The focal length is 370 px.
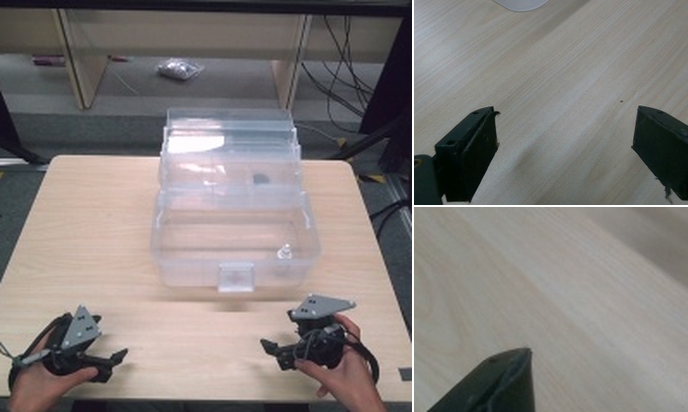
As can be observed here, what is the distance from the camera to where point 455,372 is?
170mm

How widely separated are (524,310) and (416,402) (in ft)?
0.195

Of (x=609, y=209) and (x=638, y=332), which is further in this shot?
(x=609, y=209)

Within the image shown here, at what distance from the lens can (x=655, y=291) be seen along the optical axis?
16.4 cm

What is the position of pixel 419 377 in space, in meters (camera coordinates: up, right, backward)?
(-0.030, -0.055, -0.173)

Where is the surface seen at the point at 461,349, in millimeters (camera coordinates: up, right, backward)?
(-18, -38, -176)

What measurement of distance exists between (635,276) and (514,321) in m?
0.060

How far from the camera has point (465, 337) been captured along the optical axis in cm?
17.9

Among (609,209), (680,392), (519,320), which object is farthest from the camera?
(609,209)

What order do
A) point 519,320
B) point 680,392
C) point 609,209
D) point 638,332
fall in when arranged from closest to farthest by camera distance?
point 680,392 → point 638,332 → point 519,320 → point 609,209

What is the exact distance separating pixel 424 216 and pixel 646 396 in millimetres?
169

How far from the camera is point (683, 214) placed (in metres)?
0.186

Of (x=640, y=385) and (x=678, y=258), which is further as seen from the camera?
(x=678, y=258)

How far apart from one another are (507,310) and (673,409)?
9.0 centimetres

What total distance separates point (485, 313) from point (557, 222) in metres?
0.063

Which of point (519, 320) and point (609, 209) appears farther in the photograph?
point (609, 209)

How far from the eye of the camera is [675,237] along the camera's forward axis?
0.585 ft

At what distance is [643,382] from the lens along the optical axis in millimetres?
142

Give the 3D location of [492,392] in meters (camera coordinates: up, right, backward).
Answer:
(-0.017, -0.012, -0.078)

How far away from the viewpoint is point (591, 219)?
0.201 metres

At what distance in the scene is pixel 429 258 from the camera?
8.47 inches

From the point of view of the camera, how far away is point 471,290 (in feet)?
0.638

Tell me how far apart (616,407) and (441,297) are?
0.106 m
